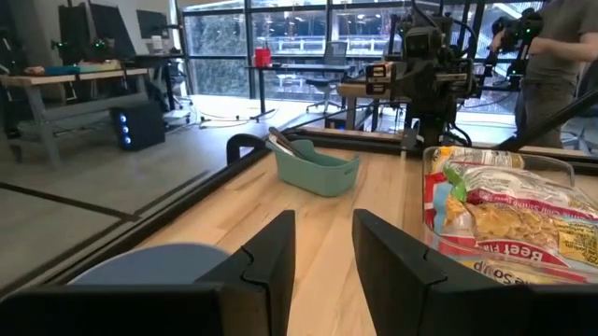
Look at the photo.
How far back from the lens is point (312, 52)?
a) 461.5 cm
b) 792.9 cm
a) 461.5 cm

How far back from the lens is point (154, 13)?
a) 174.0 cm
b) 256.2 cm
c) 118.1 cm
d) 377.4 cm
d) 377.4 cm

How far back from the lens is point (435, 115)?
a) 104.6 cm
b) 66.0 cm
b) 66.0 cm

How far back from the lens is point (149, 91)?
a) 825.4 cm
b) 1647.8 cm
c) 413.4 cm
c) 413.4 cm

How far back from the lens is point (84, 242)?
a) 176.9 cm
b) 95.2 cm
a) 176.9 cm

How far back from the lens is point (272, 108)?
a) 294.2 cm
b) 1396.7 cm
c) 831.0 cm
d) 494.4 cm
d) 494.4 cm

